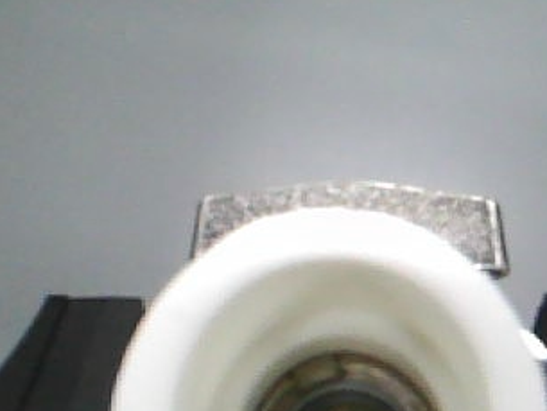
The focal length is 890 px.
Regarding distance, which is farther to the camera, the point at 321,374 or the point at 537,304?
the point at 537,304

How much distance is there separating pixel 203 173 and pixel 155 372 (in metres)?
1.285

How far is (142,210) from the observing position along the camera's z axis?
4.520ft

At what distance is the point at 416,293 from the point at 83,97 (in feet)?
4.526

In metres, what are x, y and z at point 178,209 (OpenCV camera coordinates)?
(-0.144, 0.004, 1.373)

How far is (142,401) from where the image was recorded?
0.391ft

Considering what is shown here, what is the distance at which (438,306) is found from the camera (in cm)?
17.3

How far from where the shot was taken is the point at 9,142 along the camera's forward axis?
4.780 feet

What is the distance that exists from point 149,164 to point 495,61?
23.85 inches

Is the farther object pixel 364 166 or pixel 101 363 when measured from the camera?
pixel 364 166

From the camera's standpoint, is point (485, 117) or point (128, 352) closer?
point (128, 352)

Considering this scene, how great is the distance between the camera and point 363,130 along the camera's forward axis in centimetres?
142.8

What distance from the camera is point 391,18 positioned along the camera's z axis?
154.6 cm

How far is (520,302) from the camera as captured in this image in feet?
4.105

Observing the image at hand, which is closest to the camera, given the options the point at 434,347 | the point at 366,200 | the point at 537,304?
the point at 434,347

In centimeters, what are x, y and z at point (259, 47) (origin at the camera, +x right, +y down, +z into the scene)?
(-2.6, -27.5, 152.9)

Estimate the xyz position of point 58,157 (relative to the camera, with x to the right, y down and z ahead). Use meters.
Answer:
(-0.339, -0.079, 1.437)

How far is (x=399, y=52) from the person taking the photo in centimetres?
150.5

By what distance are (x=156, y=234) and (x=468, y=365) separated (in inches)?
48.60

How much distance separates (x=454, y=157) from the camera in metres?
1.393

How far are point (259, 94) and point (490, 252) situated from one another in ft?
4.119

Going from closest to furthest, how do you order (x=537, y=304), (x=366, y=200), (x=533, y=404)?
1. (x=533, y=404)
2. (x=366, y=200)
3. (x=537, y=304)

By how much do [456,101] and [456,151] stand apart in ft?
0.332
